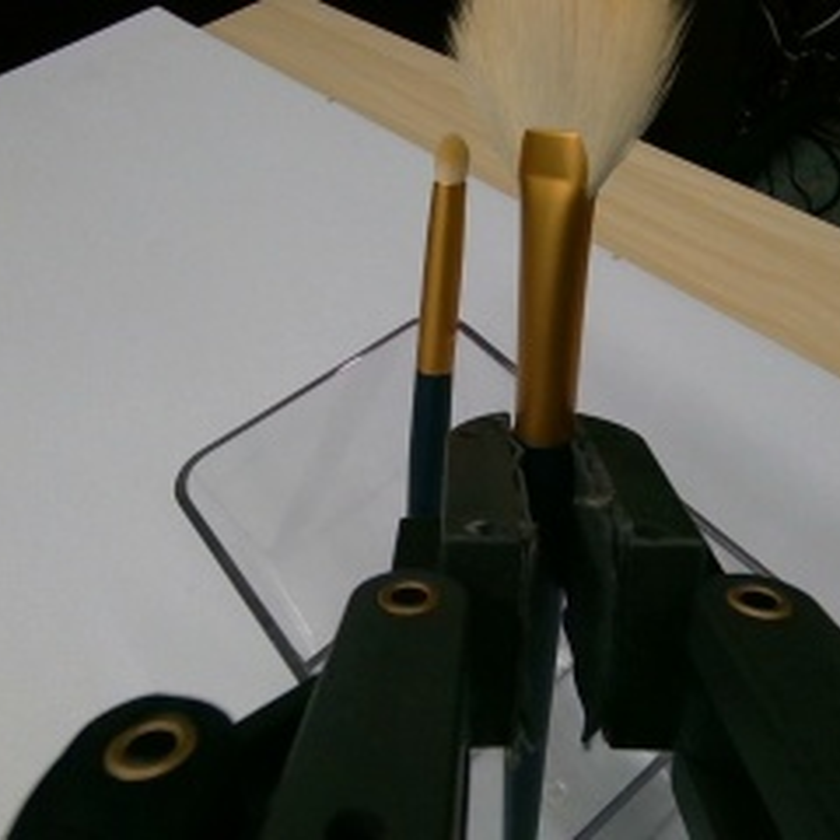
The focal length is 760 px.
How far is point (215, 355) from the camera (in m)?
0.296
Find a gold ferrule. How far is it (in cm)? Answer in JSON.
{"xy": [558, 201], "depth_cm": 8.5}
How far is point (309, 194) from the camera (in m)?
0.356
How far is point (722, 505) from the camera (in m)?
0.233
